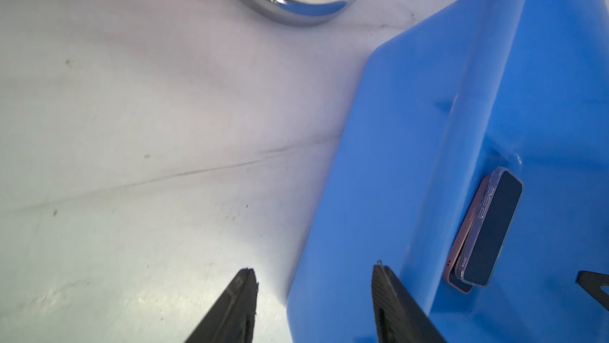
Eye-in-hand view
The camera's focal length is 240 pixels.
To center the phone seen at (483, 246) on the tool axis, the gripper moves 0.223 m right and 0.156 m down.
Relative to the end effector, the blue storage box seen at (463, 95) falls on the right.
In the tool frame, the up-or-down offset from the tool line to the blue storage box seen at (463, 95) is 0.059 m up.
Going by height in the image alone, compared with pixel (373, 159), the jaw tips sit lower.
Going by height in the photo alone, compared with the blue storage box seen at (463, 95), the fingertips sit lower.
